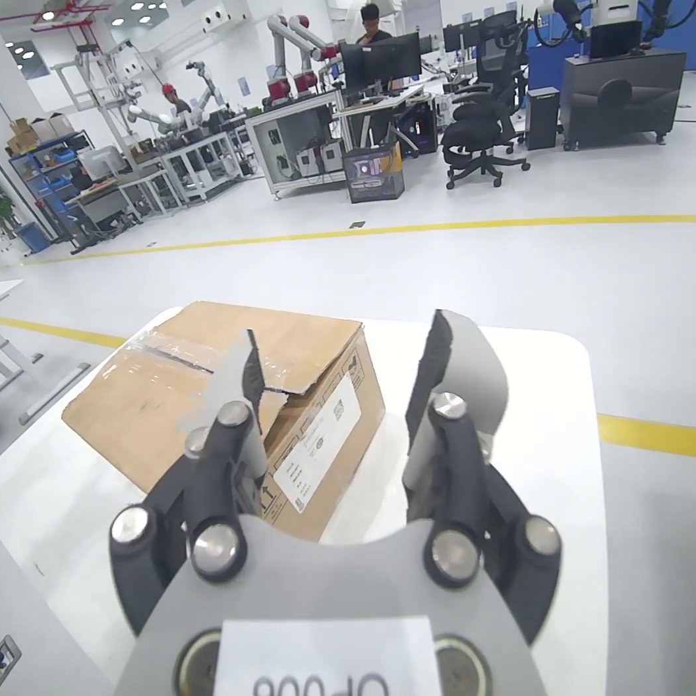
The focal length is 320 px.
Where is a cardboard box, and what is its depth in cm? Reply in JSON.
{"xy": [320, 409], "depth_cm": 30.8}
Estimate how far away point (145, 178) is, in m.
4.332
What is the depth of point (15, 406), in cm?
180.8
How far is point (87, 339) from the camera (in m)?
2.240
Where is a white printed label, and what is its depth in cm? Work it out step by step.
Location: (306, 464)
Opposite edges: (286, 496), (355, 392)
Size in the image = √((355 − 286)² + (496 − 392)²) = 125 px
Physical size ≈ 12.7 cm
Distance from the camera = focal length × physical size ÷ size in the image = 320 × 12.7 ÷ 125 = 32.5 cm
